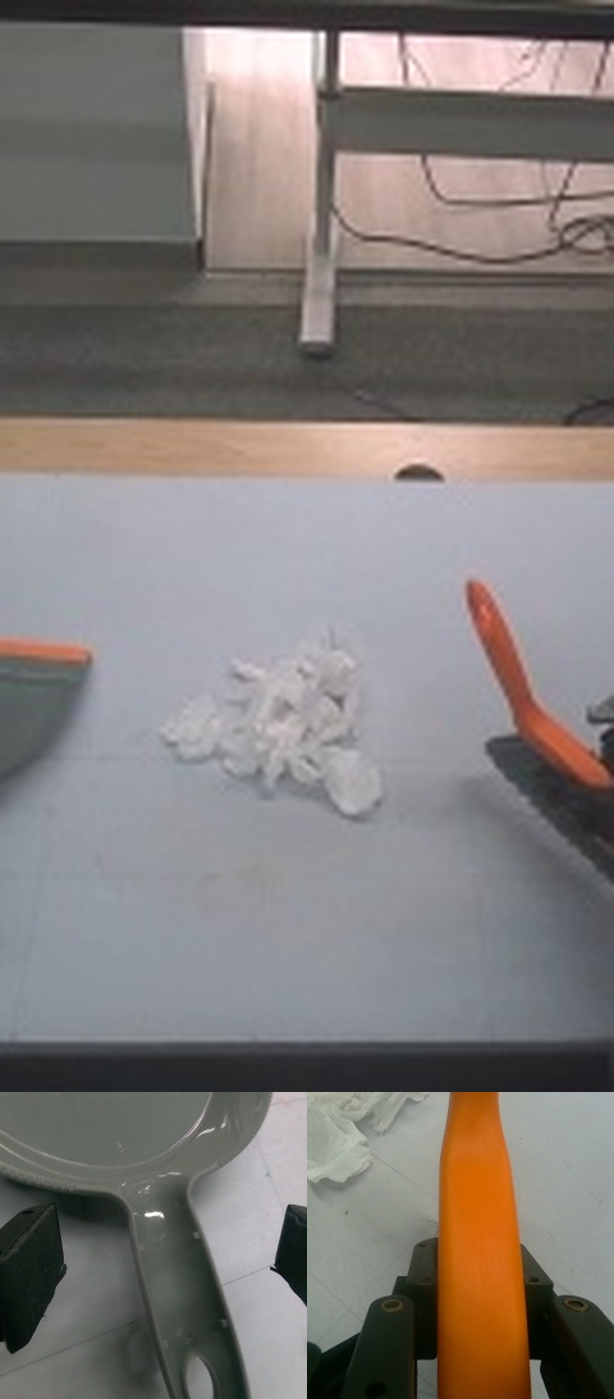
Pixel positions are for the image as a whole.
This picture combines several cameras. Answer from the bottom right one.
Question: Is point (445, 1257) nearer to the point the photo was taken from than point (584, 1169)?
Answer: yes

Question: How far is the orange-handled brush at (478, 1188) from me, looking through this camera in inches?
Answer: 3 in

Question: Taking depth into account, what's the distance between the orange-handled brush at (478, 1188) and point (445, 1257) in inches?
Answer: 1 in

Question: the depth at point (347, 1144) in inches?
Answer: 8 in

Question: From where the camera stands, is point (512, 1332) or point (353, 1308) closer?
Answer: point (512, 1332)

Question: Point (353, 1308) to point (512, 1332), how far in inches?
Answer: 5 in

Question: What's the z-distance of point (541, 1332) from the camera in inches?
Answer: 3 in

